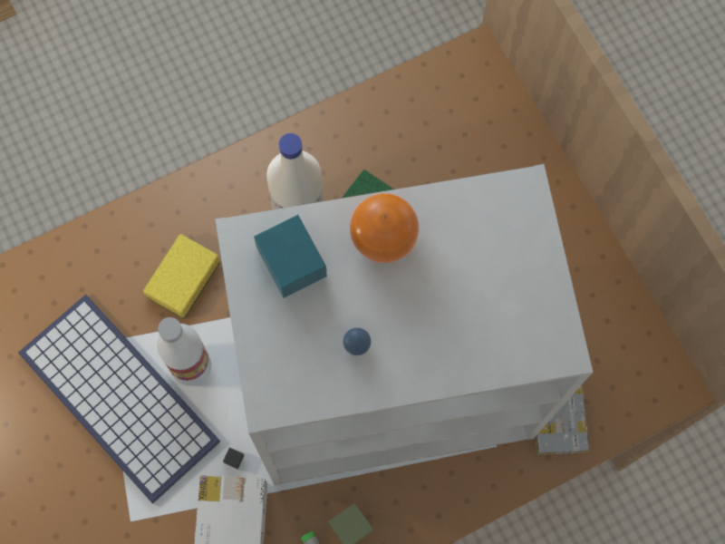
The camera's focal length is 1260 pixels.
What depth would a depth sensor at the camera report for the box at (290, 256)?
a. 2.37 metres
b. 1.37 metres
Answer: b
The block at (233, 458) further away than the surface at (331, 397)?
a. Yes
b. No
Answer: a
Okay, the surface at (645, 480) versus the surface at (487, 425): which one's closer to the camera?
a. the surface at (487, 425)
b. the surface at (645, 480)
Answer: a
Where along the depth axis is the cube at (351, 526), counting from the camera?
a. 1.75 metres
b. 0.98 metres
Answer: a
